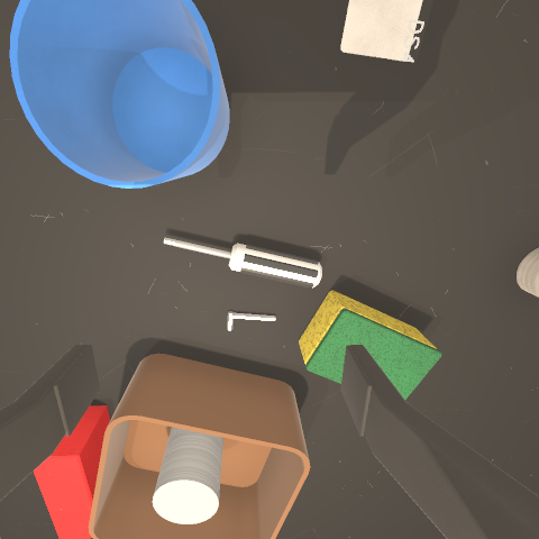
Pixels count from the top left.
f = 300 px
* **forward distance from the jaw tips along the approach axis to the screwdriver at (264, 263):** 12.6 centimeters
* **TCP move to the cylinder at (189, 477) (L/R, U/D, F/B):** 3.7 centimeters to the left, 16.9 centimeters down, 8.2 centimeters forward
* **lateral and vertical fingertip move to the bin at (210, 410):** 1.9 centimeters to the left, 11.4 centimeters down
